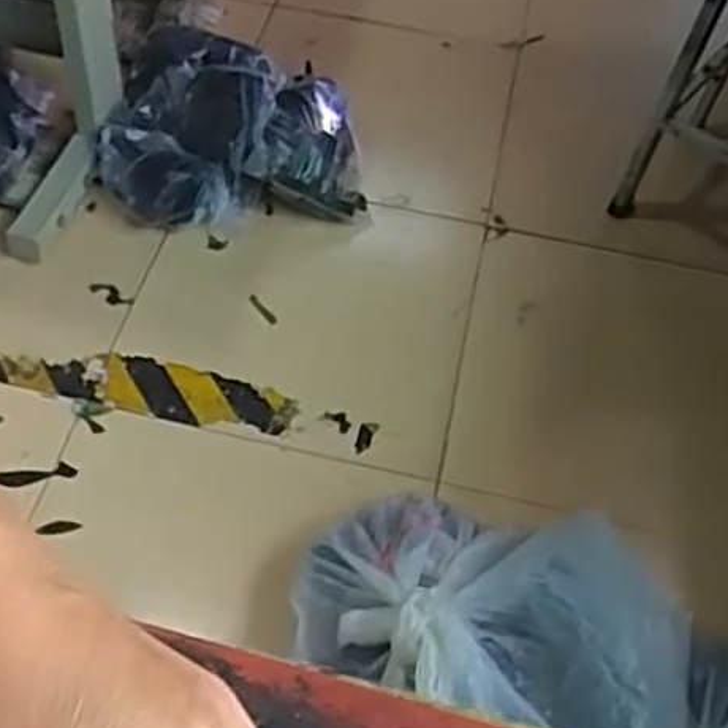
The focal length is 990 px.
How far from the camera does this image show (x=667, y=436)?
4.539 ft

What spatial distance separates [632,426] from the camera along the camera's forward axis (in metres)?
1.40

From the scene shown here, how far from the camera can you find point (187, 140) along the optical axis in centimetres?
152.0

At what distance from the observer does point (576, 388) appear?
1.44 meters

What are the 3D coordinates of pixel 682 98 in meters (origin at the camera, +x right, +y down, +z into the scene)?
(0.485, -0.404, 1.492)

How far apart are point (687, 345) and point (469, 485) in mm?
415

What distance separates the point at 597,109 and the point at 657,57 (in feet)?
0.58

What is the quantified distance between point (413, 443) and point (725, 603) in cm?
43.6

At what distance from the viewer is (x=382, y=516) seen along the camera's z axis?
1164mm

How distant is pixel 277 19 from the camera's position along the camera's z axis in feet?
6.13

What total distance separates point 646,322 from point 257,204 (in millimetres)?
625

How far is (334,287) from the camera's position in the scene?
1505 millimetres

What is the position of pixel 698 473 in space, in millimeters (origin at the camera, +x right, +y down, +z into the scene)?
(450, 147, 1350)

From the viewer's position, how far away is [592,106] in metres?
1.77

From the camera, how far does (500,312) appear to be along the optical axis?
1.50 meters

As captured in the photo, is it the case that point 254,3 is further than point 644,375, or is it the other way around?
point 254,3

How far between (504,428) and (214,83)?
70.8 cm

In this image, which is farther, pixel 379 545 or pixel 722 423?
pixel 722 423

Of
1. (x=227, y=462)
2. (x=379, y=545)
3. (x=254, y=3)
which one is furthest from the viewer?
(x=254, y=3)

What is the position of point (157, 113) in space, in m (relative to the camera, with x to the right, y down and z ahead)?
(-0.329, -0.400, 1.544)

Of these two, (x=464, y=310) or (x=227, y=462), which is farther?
(x=464, y=310)

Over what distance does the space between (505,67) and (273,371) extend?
0.83 metres

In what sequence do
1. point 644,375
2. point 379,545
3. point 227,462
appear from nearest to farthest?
point 379,545 → point 227,462 → point 644,375
